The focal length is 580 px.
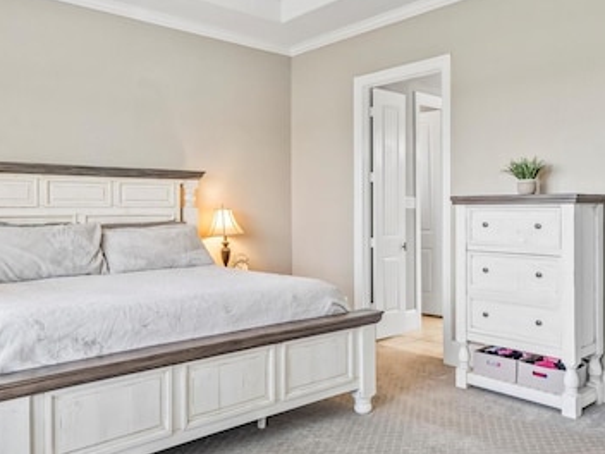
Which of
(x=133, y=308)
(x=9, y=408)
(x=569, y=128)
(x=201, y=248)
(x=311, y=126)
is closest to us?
(x=9, y=408)

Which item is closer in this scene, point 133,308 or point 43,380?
point 43,380

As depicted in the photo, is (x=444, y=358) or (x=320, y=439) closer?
(x=320, y=439)

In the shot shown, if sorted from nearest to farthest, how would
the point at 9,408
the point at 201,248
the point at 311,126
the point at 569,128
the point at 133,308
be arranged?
the point at 9,408, the point at 133,308, the point at 569,128, the point at 201,248, the point at 311,126

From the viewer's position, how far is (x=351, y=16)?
4.80 metres

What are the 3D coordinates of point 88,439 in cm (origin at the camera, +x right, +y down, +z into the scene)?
(-86, 86, 239)

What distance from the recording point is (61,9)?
168 inches

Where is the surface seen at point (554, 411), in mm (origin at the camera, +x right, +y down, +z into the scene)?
(1467, 1071, 3344)

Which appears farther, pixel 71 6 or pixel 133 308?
pixel 71 6

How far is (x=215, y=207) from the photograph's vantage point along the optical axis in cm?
518

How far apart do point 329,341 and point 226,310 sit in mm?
661

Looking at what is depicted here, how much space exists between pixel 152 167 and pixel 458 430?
308 cm

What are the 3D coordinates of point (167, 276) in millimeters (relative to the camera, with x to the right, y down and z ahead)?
(-823, 297, 3576)

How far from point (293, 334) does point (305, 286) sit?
320 millimetres

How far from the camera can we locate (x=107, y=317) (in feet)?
8.28

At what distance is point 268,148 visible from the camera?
554 centimetres

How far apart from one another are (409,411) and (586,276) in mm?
1308

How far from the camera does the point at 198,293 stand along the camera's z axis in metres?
2.87

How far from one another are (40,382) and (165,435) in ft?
2.11

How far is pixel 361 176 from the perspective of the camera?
200 inches

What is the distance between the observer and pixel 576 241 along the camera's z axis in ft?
10.6

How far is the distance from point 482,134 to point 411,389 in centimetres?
185

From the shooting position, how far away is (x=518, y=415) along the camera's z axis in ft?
10.8
